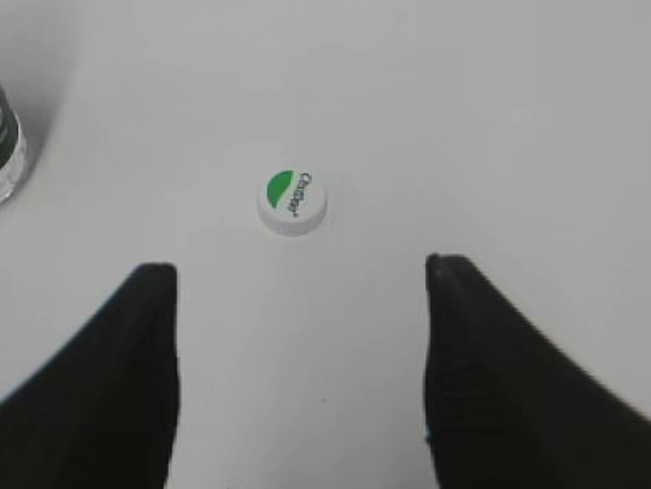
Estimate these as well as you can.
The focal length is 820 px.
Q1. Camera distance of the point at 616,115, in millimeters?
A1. 410 millimeters

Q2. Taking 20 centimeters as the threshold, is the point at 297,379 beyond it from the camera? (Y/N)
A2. Y

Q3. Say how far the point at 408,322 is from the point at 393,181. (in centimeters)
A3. 7.0 centimeters

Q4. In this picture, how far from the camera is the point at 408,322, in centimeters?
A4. 35.1 centimeters

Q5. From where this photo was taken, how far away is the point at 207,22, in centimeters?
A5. 41.9 centimeters

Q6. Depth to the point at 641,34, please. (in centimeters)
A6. 43.8 centimeters

